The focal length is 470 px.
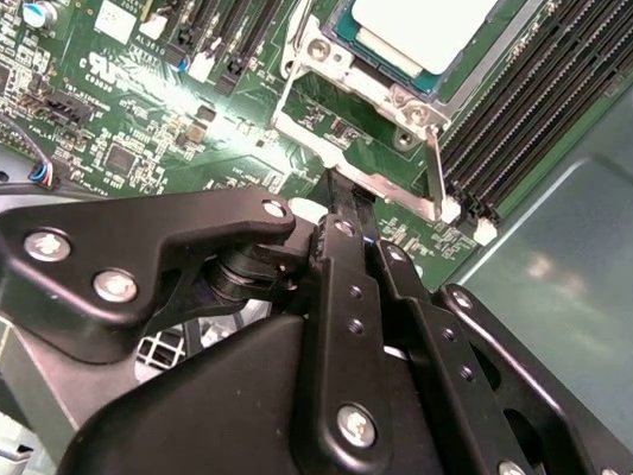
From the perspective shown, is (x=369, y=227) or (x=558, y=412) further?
(x=369, y=227)

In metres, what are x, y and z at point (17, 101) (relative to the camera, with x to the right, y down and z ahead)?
(-0.125, -0.057, 0.190)

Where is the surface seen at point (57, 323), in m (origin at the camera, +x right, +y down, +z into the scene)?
(-0.036, 0.012, 0.064)

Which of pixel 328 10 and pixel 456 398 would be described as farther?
pixel 328 10

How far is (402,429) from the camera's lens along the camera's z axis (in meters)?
0.08

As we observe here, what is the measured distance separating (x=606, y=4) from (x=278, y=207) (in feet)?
0.49

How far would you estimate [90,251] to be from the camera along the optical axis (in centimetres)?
7.2

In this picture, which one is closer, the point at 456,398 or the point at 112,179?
the point at 456,398

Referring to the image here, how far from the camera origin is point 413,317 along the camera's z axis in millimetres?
99

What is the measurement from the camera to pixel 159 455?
54 mm

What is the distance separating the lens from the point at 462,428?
7.3 centimetres

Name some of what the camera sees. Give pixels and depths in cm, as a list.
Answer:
- thin locking lever (438, 176): 19.0 cm
- cpu cover (311, 122): 19.6 cm

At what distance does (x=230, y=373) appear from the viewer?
0.227 ft

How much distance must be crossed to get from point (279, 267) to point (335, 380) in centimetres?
4.9

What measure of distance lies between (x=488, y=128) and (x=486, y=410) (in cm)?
14.4

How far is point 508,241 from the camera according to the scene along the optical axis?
21.5 cm

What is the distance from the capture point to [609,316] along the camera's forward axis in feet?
0.50

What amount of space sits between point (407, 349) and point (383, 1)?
0.13 metres
